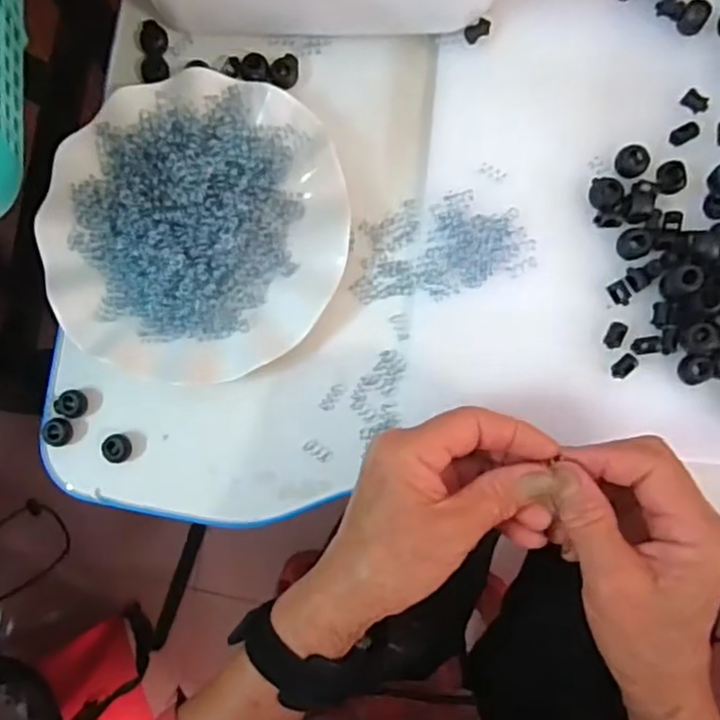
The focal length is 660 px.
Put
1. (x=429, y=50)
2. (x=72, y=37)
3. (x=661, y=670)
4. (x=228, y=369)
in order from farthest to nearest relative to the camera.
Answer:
1. (x=72, y=37)
2. (x=429, y=50)
3. (x=228, y=369)
4. (x=661, y=670)

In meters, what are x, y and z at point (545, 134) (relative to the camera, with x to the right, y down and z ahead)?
(0.105, -0.129, 0.412)

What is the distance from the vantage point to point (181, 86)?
16.15 inches

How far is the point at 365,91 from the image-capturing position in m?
0.427

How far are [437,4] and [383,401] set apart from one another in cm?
22.9

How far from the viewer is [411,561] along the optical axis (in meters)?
0.298

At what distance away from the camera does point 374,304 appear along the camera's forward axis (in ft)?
1.339

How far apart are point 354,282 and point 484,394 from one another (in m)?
0.104

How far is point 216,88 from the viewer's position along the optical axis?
1.330ft

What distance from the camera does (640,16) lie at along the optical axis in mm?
420

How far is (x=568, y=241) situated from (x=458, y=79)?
0.118m

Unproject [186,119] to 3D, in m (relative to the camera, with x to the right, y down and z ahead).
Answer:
(-0.106, -0.142, 0.400)

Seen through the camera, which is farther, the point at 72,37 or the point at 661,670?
the point at 72,37

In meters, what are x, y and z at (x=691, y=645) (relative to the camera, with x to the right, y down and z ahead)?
(0.150, 0.132, 0.306)

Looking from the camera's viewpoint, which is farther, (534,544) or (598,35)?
(598,35)

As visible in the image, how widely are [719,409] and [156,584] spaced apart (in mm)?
949

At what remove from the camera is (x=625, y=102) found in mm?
415

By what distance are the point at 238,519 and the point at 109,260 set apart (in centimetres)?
17.8

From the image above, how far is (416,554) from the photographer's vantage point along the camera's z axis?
0.979ft

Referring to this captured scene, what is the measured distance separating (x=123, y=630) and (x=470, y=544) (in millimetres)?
876

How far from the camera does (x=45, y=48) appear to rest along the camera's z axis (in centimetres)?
55.5

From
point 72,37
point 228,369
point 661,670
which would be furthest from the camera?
point 72,37

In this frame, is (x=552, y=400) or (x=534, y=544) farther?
(x=552, y=400)
